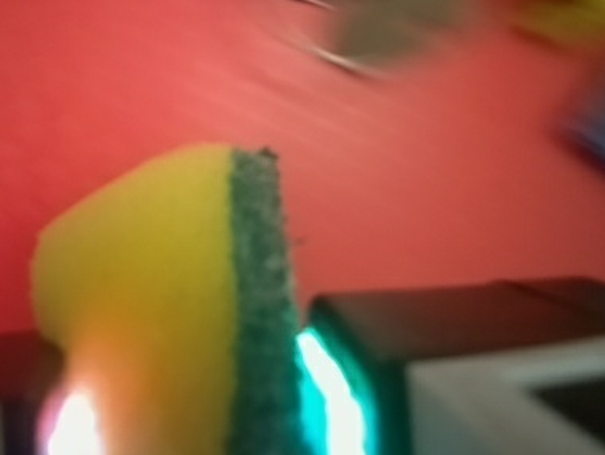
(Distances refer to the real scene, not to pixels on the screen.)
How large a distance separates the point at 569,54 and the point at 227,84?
90mm

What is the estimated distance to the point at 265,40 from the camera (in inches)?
4.92

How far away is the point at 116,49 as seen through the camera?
118 millimetres

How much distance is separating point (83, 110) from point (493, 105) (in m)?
0.10

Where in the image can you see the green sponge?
[175,319]

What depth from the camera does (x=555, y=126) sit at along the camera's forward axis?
143mm

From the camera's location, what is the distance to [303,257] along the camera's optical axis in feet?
0.43

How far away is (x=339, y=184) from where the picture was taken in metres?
0.13

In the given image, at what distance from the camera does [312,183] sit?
0.426 ft

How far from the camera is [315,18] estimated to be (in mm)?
128

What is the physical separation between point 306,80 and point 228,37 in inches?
0.85

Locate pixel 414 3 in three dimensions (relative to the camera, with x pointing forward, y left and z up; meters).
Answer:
(0.133, -0.029, 0.056)

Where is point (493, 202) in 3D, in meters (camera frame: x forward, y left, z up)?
(0.140, -0.048, 0.006)

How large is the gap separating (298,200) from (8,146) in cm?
7.2

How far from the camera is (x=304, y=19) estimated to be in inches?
5.01
